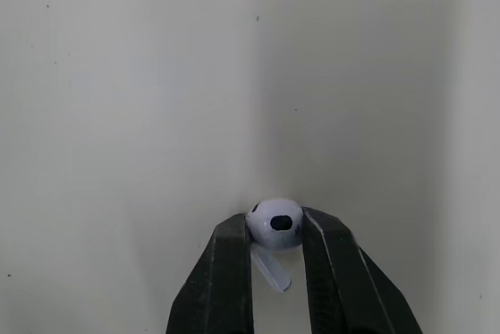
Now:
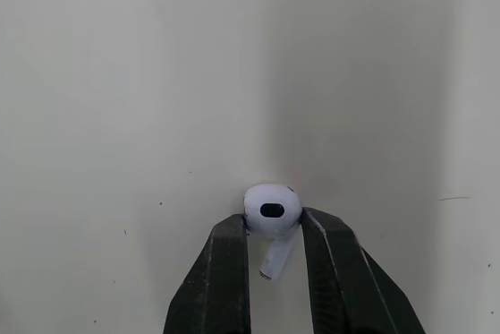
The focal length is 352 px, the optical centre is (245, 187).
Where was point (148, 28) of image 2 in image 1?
[485, 93]
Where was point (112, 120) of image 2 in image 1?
[426, 178]
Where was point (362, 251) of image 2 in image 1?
on the gripper
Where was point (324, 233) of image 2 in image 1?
on the gripper
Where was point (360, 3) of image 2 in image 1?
out of view
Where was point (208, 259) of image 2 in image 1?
on the gripper
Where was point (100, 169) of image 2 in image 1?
[404, 223]
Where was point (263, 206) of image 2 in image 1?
moved
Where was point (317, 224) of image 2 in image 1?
on the gripper
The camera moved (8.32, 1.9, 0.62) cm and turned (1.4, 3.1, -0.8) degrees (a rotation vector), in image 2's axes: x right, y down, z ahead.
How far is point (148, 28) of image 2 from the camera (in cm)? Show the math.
Match in image 1: (485, 93)
Lens distortion: small
Corrected for the turn = (485, 93) rotated by (-1.4, -3.1, 0.8) degrees = (458, 108)
Shift in x = 458 − 148 = 310 px
Pixels from centre = 458 − 245 = 213 px
Depth = (focal length × move right − pixels from centre × move ahead) / shift = (352 × 8.32 − 213 × 0.62) / 310 = (2928.64 − 132.06) / 310 = 2796.58 / 310 = 9.0 cm
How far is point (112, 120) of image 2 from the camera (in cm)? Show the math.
Match in image 1: (426, 178)
Lens distortion: small
Corrected for the turn = (426, 178) rotated by (-1.4, -3.1, 0.8) degrees = (403, 189)
Shift in x = 403 − 112 = 291 px
Pixels from centre = 403 − 245 = 158 px
Depth = (focal length × move right − pixels from centre × move ahead) / shift = (352 × 8.32 − 158 × 0.62) / 291 = (2928.64 − 97.96) / 291 = 2830.68 / 291 = 9.7 cm
